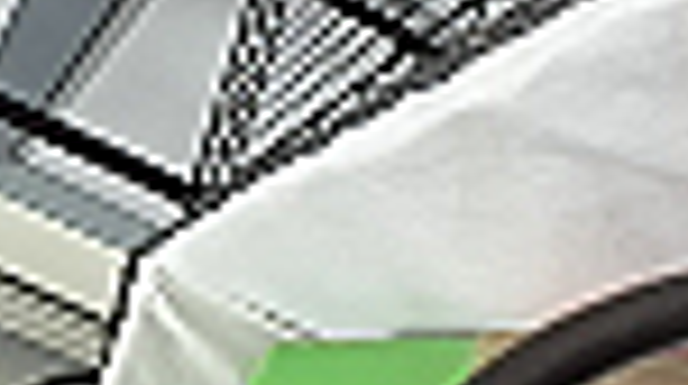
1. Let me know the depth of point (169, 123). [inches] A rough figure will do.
The range from the camera to point (169, 123) is 56 in.
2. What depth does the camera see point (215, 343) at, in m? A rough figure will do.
The z-distance from the camera to point (215, 343) is 0.40 m.
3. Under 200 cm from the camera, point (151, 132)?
Yep.
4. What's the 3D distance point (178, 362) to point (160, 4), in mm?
The vector from point (178, 362) to point (160, 4) has a length of 858 mm.
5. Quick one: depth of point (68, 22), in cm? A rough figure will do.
From where the picture was taken, point (68, 22) is about 114 cm away.
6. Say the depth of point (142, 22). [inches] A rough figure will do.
Point (142, 22) lies at roughly 47 in from the camera.
